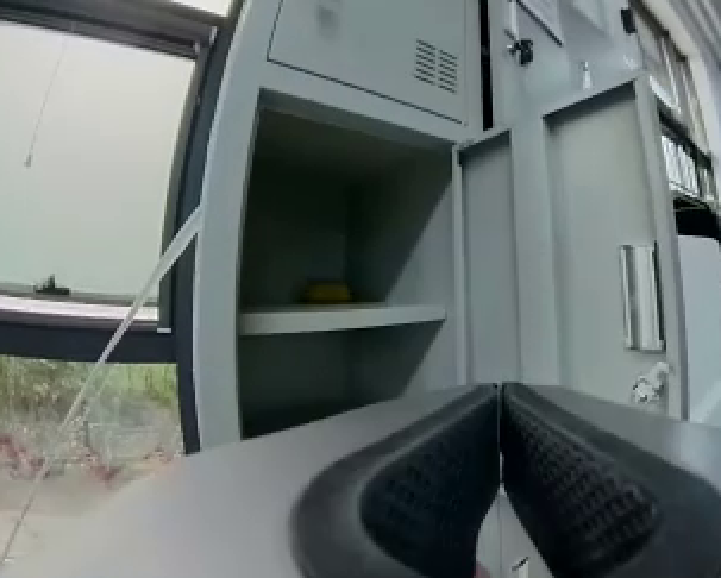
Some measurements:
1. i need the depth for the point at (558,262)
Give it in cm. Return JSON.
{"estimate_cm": 30.9}
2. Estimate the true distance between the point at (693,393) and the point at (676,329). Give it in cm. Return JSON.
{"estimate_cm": 81.4}
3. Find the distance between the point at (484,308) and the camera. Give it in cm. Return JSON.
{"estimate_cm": 40.4}
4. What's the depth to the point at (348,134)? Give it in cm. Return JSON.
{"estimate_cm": 41.8}
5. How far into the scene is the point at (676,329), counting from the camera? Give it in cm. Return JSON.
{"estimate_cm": 20.0}
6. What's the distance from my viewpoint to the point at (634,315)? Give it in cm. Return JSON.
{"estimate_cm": 24.2}
